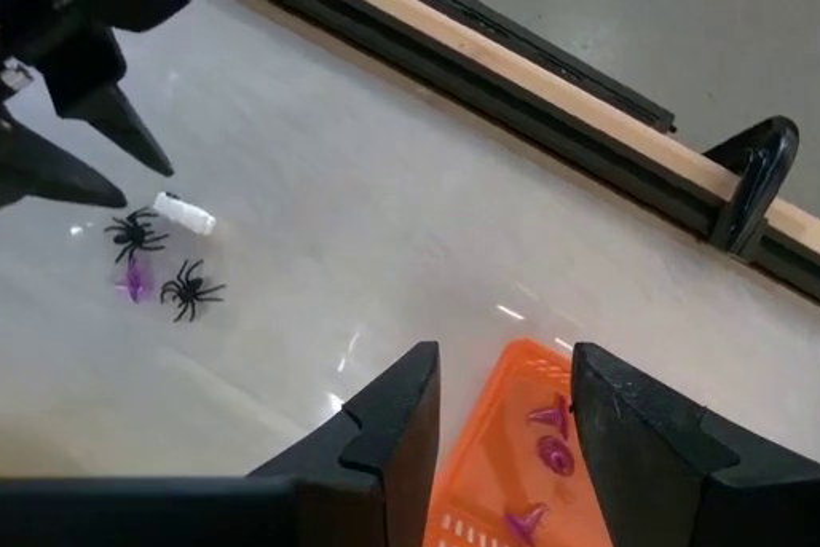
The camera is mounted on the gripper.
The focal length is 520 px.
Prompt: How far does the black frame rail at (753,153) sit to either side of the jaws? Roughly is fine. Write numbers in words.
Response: right fourteen centimetres

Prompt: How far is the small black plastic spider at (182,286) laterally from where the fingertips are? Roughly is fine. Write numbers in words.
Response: left seventeen centimetres

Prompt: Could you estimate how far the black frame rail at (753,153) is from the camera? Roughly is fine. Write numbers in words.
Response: twenty-seven centimetres

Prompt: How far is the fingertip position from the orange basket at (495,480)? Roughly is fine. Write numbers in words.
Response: nineteen centimetres

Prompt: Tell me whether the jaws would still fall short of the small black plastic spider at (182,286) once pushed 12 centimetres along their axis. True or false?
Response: true

